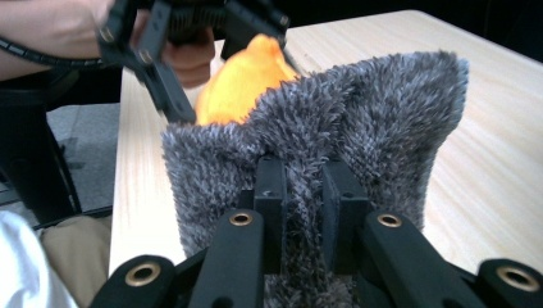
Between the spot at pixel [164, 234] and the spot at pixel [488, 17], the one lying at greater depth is the spot at pixel [488, 17].
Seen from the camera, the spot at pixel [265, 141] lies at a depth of 10 centimeters.
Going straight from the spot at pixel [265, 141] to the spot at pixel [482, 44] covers 56 centimeters.
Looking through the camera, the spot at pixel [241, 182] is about 10 centimeters away.
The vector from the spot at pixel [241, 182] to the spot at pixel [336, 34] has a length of 50 centimeters.
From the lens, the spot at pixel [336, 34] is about 52 centimeters away.
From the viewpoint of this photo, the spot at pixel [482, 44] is 47 centimeters away.
